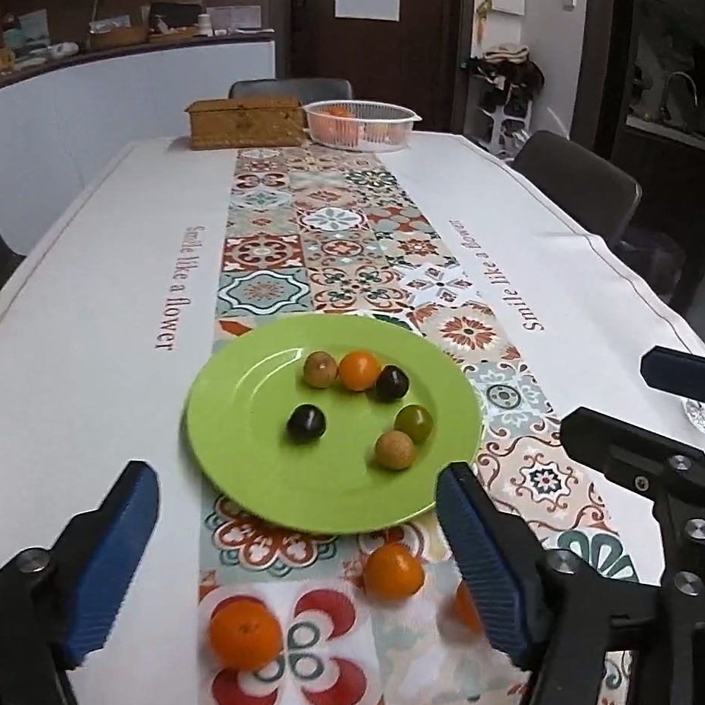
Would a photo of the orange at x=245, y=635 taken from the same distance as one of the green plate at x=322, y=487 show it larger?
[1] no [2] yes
[1] no
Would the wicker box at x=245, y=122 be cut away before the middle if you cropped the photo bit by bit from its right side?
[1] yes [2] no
[2] no
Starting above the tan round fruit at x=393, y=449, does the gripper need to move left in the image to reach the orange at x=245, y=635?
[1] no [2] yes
[2] yes
